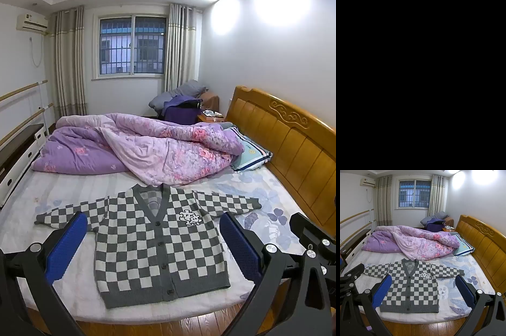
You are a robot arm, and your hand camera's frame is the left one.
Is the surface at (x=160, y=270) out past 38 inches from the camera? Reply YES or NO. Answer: NO.
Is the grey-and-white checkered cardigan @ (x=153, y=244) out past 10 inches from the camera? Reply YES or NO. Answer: YES.
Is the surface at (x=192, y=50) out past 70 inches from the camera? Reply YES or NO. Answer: YES.
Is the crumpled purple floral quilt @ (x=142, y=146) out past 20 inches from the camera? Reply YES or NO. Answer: YES.
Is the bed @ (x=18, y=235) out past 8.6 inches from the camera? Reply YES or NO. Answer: YES.
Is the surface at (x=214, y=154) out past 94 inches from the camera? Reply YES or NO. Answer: NO.
